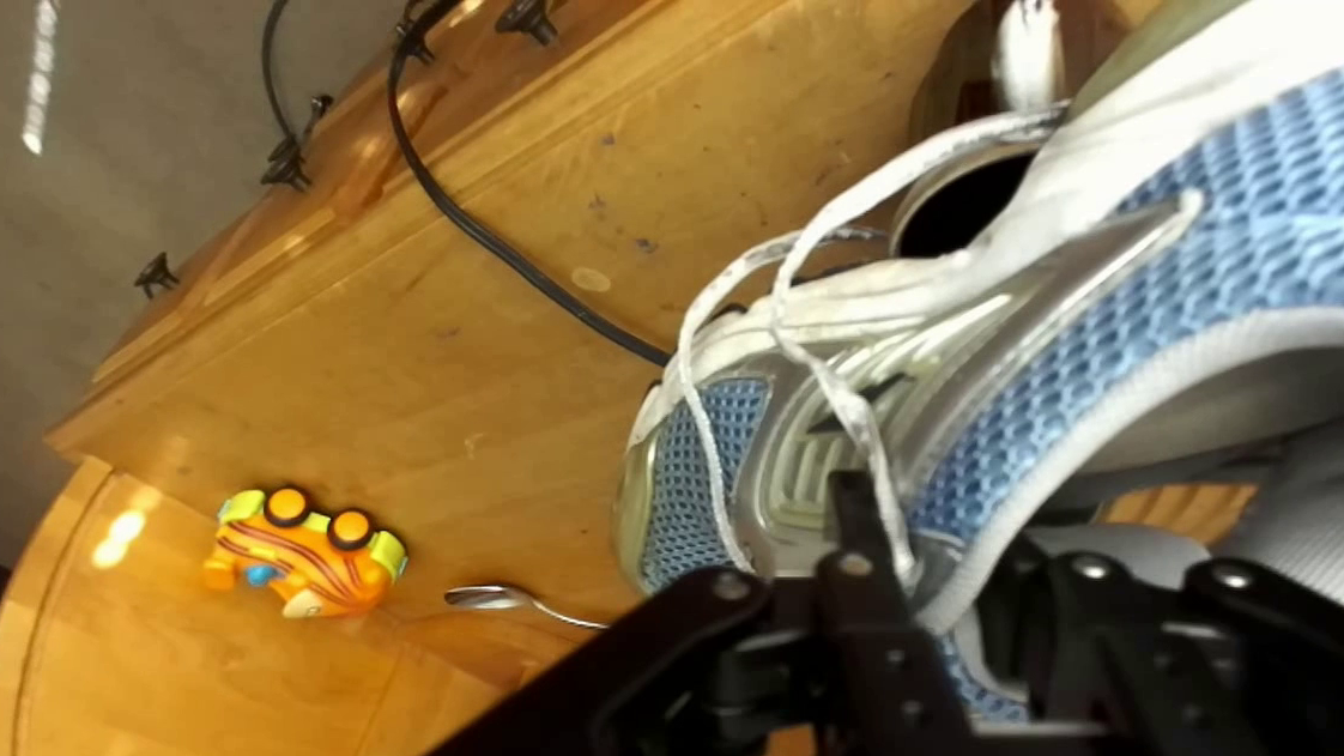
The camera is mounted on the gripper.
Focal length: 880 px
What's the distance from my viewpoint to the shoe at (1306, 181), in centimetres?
Its depth is about 12.9 centimetres.
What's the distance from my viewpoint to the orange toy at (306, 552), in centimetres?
Its depth is about 59.4 centimetres.
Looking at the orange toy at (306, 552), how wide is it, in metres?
That'd be about 0.076 metres.
